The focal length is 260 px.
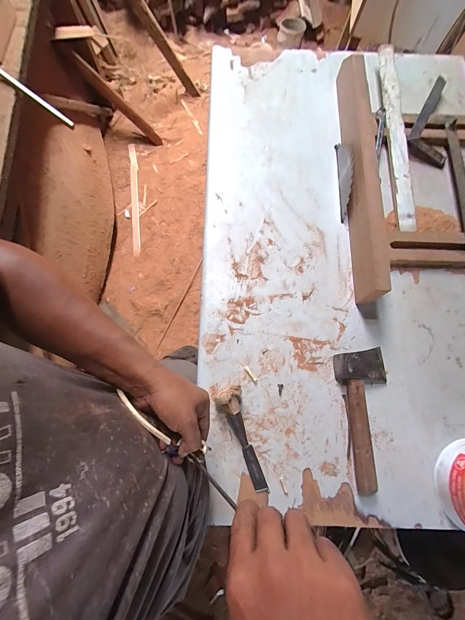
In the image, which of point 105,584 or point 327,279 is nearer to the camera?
point 105,584

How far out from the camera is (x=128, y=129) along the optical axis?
5.551ft

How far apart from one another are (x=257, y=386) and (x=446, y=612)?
1.34m

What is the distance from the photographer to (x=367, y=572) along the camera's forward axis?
1.01 metres

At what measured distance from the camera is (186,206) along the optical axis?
1545mm

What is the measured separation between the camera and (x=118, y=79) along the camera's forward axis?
6.367 ft

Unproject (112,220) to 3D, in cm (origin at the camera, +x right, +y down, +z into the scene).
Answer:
(-59.6, -42.9, 133.4)

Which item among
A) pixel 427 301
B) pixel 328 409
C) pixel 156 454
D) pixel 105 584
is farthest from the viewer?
pixel 427 301

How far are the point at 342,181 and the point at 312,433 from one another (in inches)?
22.68

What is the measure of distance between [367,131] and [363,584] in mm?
1569

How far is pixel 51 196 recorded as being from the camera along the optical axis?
1.04 m

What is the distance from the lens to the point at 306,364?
564mm

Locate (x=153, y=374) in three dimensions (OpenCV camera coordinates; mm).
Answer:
(-98, 83, 320)

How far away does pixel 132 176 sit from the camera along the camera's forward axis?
61.78 inches

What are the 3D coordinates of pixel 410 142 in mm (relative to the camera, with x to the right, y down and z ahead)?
(432, -398, 684)

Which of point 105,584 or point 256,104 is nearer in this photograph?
point 105,584

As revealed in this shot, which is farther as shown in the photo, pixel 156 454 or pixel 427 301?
pixel 427 301

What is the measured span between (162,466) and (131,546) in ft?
0.30

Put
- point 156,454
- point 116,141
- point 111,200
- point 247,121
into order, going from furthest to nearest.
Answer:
point 116,141, point 111,200, point 247,121, point 156,454

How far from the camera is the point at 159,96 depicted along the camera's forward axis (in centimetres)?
183.3

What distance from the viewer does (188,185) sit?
1.60 metres

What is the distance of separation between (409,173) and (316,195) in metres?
0.22

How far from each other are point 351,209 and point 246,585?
0.65 meters
